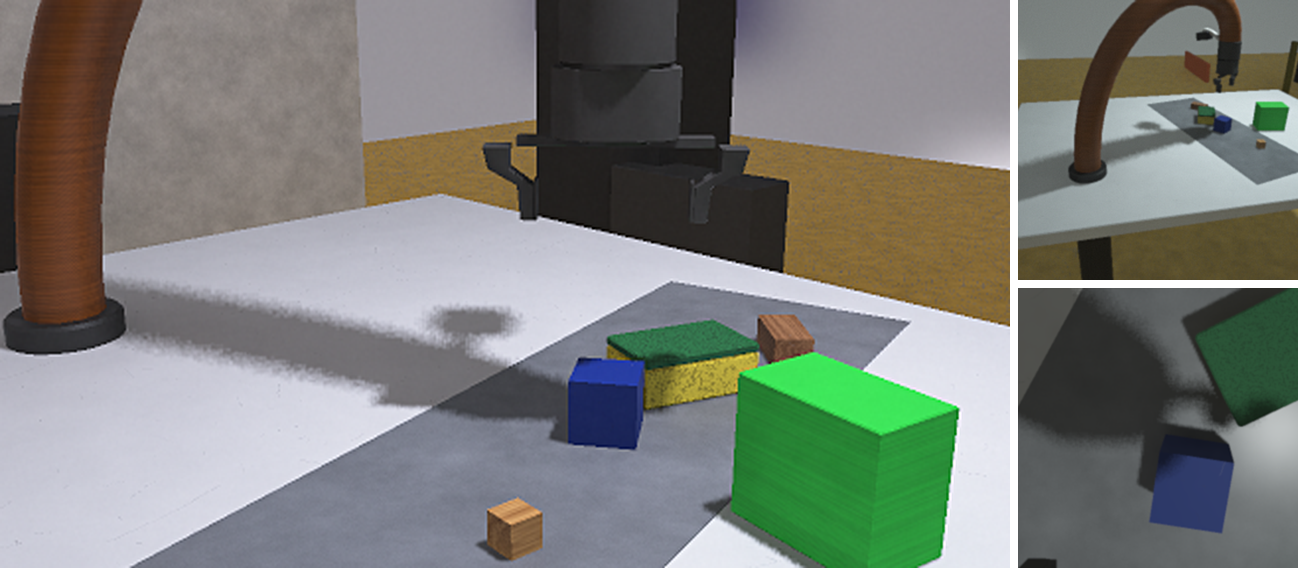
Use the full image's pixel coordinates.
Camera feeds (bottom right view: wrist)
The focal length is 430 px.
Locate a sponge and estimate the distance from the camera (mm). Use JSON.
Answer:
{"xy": [1291, 345], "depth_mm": 222}

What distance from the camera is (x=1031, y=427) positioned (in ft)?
0.93

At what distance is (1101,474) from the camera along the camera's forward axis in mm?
284

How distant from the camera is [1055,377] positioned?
27.3 cm

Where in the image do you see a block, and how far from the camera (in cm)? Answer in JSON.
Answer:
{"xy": [1192, 484], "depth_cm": 23.7}

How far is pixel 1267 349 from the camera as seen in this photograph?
22.4 centimetres

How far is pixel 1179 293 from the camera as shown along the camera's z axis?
25.5 centimetres

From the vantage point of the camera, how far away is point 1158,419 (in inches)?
10.74
